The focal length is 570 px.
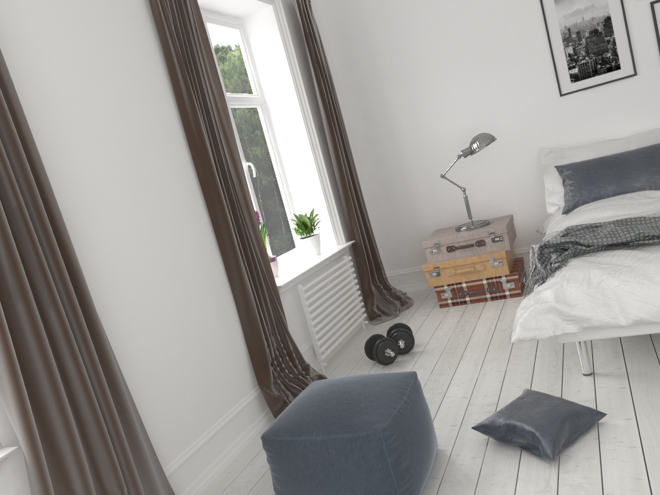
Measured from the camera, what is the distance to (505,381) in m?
2.94

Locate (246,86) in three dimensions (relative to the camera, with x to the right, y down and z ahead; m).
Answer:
(-0.65, -1.26, 4.46)

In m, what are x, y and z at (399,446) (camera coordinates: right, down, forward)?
(0.25, 0.71, 2.03)

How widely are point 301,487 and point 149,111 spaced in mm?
1903

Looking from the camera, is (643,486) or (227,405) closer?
(643,486)

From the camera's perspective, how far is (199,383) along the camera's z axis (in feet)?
9.20

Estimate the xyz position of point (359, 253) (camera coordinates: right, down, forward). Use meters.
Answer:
(0.25, 0.05, 4.70)

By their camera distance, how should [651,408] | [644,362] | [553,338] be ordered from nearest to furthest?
[651,408] → [644,362] → [553,338]

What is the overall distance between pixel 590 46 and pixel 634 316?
2.72 metres

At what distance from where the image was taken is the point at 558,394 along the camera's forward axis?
2.65m

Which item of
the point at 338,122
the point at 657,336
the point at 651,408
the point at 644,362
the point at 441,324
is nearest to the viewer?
the point at 651,408

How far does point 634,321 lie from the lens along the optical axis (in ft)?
8.13

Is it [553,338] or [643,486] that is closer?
[643,486]

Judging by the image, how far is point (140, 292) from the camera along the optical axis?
257 centimetres

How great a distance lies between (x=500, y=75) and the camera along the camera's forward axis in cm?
465

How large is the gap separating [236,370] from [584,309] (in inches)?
69.6

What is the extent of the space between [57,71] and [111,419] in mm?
1427

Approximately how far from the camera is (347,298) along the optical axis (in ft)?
14.9

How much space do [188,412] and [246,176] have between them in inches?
76.7

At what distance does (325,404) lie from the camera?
2201mm

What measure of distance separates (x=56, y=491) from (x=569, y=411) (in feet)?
6.28

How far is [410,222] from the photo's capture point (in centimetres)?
522

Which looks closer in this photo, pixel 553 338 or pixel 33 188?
pixel 33 188
